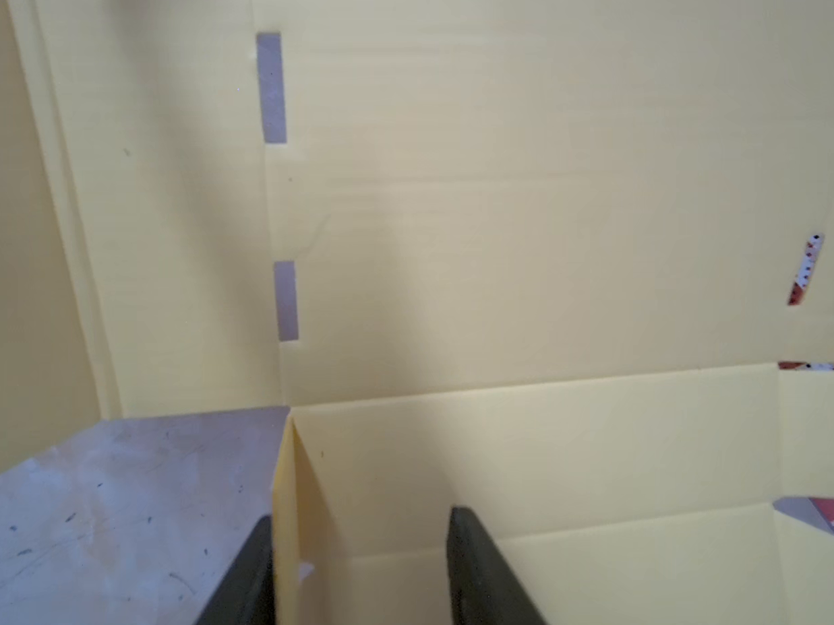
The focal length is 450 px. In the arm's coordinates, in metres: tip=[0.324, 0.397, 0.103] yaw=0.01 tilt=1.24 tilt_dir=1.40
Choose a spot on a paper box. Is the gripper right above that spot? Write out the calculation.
Paper box: at (552, 178)
Spot straight below the gripper: (295, 581)
Offset right in the image: about 0.021 m
Offset up in the image: about 0.063 m
Image right, in the arm's axes = (cos(yaw), sin(yaw)) = (cos(0.01), sin(0.01)) = (1.000, 0.010)
Image up, in the arm's axes = (-sin(yaw), cos(yaw)) = (-0.010, 1.000)
Move = offset right * image right + offset up * image up = 0.021 * (1.000, 0.010) + 0.063 * (-0.010, 1.000) = (0.020, 0.063) m
Goal = tip + move = (0.324, 0.397) + (0.020, 0.063) = (0.344, 0.460) m
Length of the move = sqrt(0.020^2 + 0.063^2) = 0.066 m
Lined up (within 0.02 m)? 0.066 >= 0.02, so no
